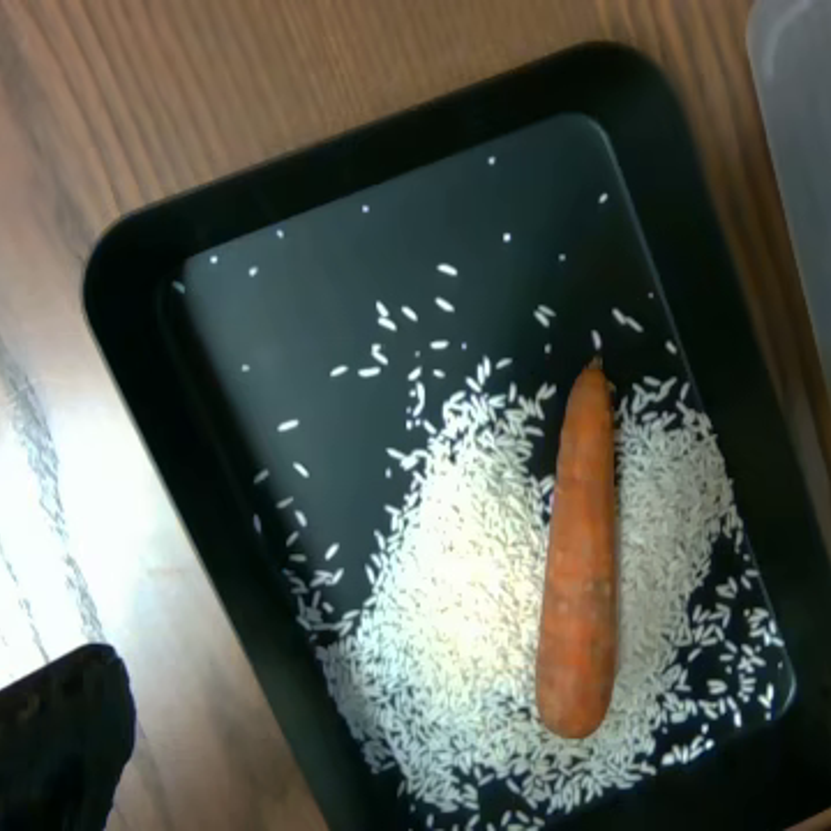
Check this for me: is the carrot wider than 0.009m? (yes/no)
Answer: Yes
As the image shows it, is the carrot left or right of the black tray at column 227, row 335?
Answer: Right
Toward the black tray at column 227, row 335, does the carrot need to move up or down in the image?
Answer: Up
